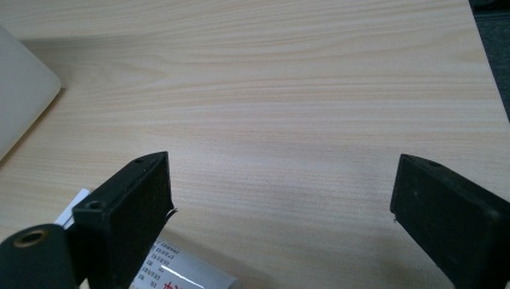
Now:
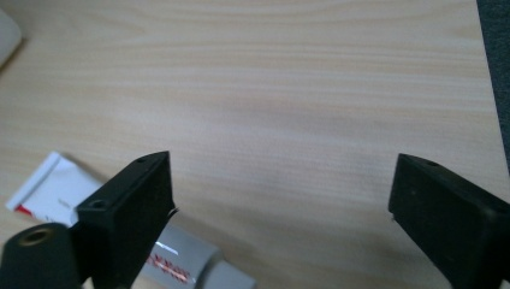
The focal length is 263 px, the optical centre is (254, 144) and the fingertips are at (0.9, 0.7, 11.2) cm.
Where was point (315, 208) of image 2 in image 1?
[332, 236]
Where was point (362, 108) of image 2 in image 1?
[373, 135]
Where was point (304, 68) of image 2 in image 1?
[314, 99]
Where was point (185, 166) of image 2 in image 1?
[204, 198]
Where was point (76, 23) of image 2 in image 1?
[107, 72]
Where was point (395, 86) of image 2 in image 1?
[404, 111]
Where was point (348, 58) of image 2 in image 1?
[356, 88]
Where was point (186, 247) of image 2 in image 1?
[203, 276]
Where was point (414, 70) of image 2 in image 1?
[422, 95]
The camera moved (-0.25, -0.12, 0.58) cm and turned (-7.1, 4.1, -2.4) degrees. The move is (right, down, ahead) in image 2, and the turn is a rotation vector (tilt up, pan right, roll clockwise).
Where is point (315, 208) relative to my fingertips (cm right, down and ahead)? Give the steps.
Match in image 1: (332, 236)
Lens distortion: small
Corrected for the turn = (332, 236) rotated by (7.1, -4.1, 2.4) degrees = (307, 202)
Disparity in x = 307 − 315 = -8 px, too small to triangulate
Estimated depth ≈ 11.9 cm
Right of the camera = (x − centre x) × depth / focal length = (315 − 254) × 11.9 / 263 = 2.8 cm
Down from the camera = (y − centre y) × depth / focal length = (208 − 144) × 11.9 / 263 = 2.9 cm
From the fingertips = (right, down, depth) − fingertips = (2.8, 2.9, 11.9) − (0.9, 0.7, 11.2) = (1.9, 2.2, 0.7) cm
Would closing now pinch that exact spot? no
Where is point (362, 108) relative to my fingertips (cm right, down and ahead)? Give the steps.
Match in image 1: (373, 135)
Lens distortion: small
Corrected for the turn = (373, 135) rotated by (7.1, -4.1, 2.4) degrees = (353, 107)
Disparity in x = 353 − 362 = -9 px, too small to triangulate
Estimated depth ≈ 13.7 cm
Right of the camera = (x − centre x) × depth / focal length = (362 − 254) × 13.7 / 263 = 5.6 cm
Down from the camera = (y − centre y) × depth / focal length = (108 − 144) × 13.7 / 263 = -1.9 cm
From the fingertips = (right, down, depth) − fingertips = (5.6, -1.9, 13.7) − (0.9, 0.7, 11.2) = (4.7, -2.6, 2.5) cm
Would closing now pinch that exact spot? no
